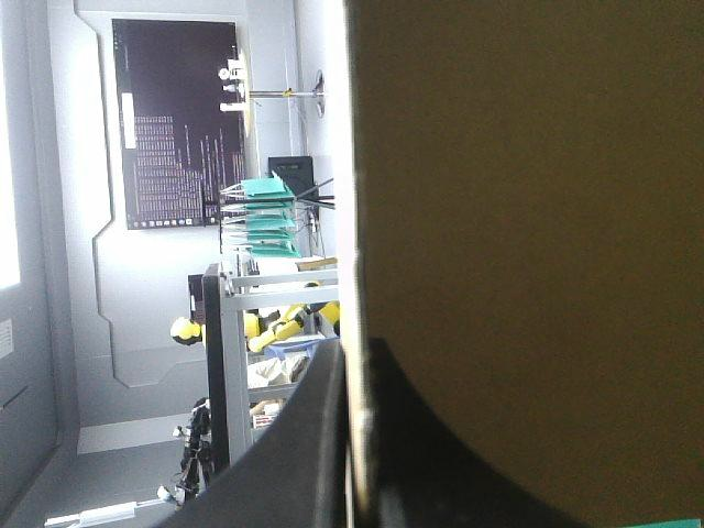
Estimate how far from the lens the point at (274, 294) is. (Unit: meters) Around 1.51 m.
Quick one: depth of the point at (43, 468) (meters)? Around 4.18 m.
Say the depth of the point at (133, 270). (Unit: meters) Close to 4.58 m.
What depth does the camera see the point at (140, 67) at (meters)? About 4.46 m from the camera.
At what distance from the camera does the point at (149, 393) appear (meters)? 4.68 m or so.
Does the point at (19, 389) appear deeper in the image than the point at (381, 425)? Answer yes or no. yes
